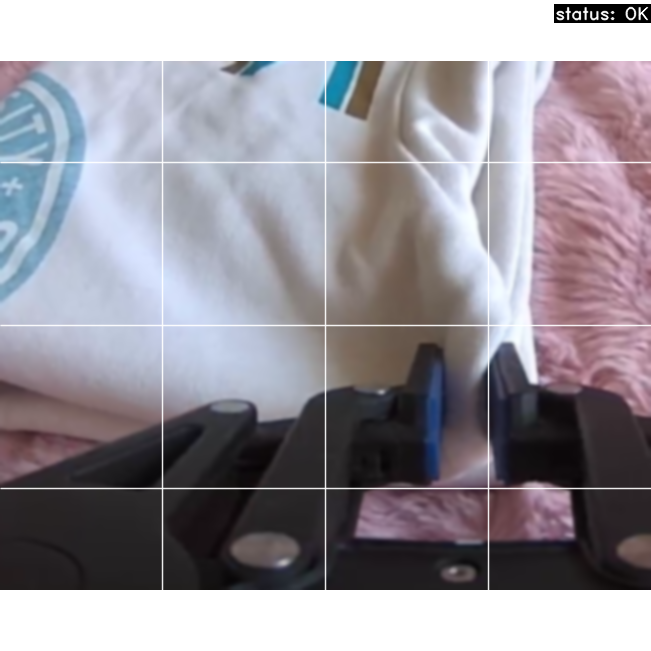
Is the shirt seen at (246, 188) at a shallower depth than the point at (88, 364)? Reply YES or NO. NO
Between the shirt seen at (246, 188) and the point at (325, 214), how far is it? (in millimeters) approx. 31 millimetres
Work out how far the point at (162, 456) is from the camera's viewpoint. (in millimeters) approx. 85 millimetres
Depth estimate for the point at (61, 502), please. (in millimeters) approx. 68 millimetres
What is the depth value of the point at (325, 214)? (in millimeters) approx. 195 millimetres
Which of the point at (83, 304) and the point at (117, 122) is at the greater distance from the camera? the point at (117, 122)
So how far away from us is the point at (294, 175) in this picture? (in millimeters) approx. 209 millimetres
